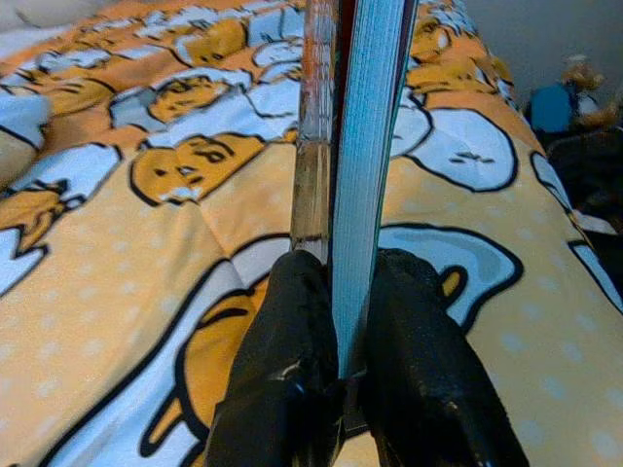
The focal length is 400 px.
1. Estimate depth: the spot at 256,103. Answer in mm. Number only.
475
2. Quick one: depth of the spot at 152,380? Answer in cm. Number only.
20.9
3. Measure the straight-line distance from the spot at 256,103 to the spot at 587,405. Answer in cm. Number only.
42.0
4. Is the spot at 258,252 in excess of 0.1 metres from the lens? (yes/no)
Yes.
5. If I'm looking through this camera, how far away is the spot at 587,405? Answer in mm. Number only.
186
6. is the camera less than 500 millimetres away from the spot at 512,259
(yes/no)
Yes.
